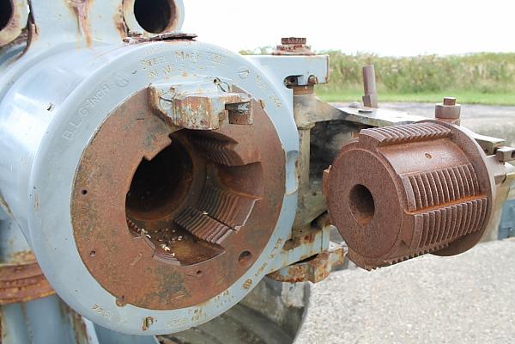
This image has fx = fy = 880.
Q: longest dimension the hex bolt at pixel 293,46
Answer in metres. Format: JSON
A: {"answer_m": 0.08}
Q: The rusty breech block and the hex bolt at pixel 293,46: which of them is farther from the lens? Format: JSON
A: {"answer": "hex bolt"}
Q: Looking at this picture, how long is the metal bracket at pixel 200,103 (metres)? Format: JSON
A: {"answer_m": 0.18}
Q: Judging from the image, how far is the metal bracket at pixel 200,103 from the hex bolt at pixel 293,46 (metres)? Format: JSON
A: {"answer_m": 0.54}
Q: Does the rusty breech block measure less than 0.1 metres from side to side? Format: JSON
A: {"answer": false}
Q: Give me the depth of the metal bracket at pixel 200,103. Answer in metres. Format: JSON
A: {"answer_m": 1.50}
